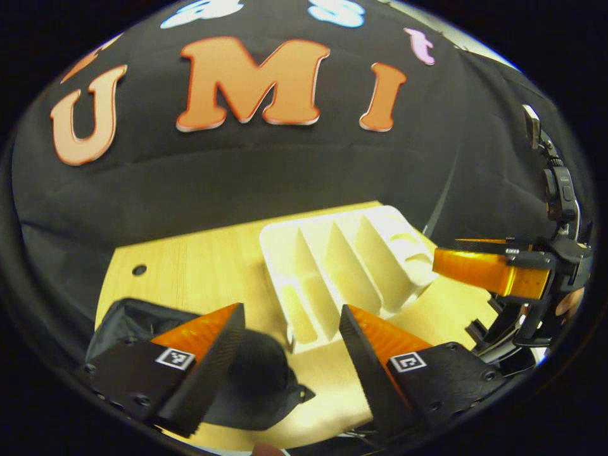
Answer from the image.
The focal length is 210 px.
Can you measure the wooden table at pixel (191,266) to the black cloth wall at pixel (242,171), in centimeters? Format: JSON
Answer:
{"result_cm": 34.8}
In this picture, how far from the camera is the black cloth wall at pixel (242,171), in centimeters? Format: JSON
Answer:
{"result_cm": 54.6}
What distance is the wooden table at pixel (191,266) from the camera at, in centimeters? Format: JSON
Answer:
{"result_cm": 51.3}
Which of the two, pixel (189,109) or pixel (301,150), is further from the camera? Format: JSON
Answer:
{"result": "pixel (301,150)"}
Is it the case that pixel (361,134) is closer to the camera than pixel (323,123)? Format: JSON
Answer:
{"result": false}
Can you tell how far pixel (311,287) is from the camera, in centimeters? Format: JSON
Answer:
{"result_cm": 44.3}
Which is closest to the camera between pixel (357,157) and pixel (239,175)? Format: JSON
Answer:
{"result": "pixel (239,175)"}
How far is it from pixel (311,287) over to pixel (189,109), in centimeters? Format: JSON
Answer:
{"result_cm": 56.6}
